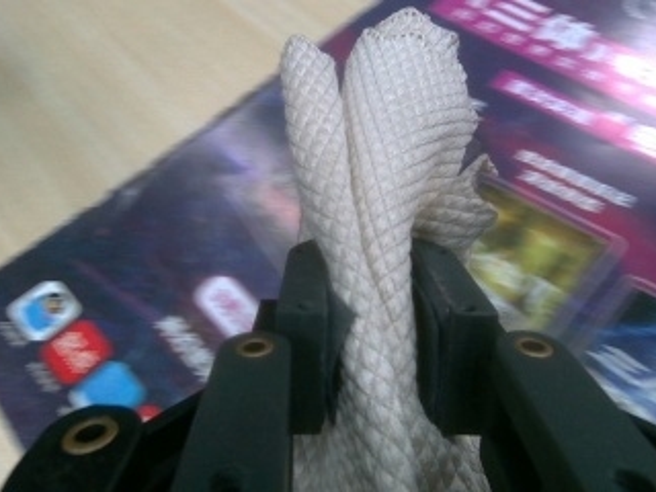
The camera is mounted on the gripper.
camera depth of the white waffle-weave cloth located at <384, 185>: 8 centimeters
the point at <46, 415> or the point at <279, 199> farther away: the point at <279, 199>
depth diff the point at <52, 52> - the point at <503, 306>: 6 centimeters
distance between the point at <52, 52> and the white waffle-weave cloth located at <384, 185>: 16 centimeters
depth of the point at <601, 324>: 11 centimeters
